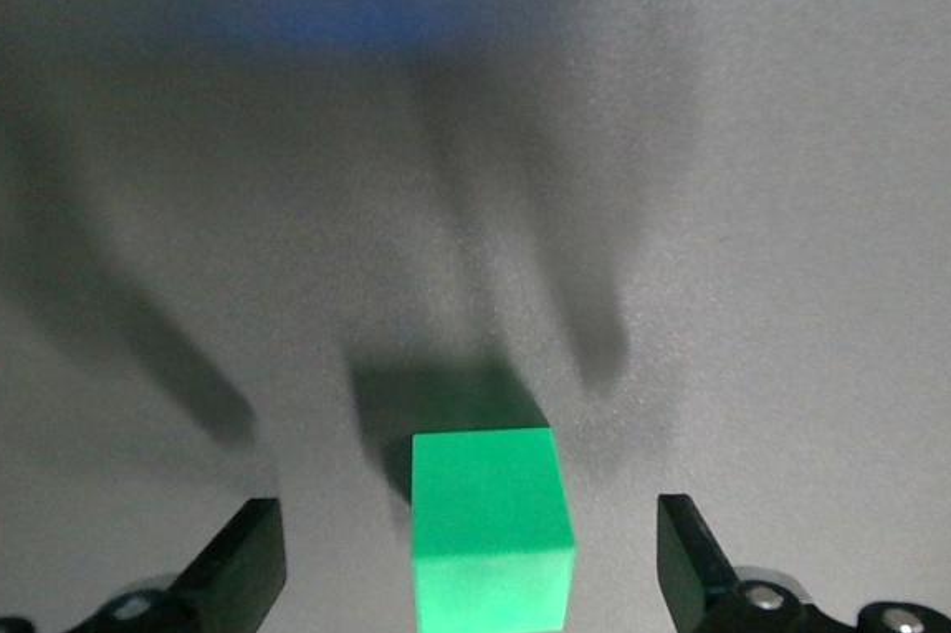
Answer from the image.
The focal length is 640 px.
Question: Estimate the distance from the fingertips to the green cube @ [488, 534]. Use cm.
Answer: 3.1 cm in a straight line.

